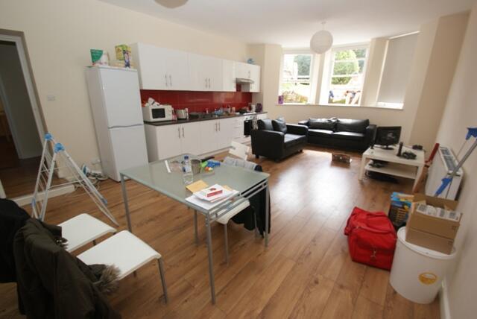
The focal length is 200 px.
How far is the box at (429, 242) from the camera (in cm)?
151.3
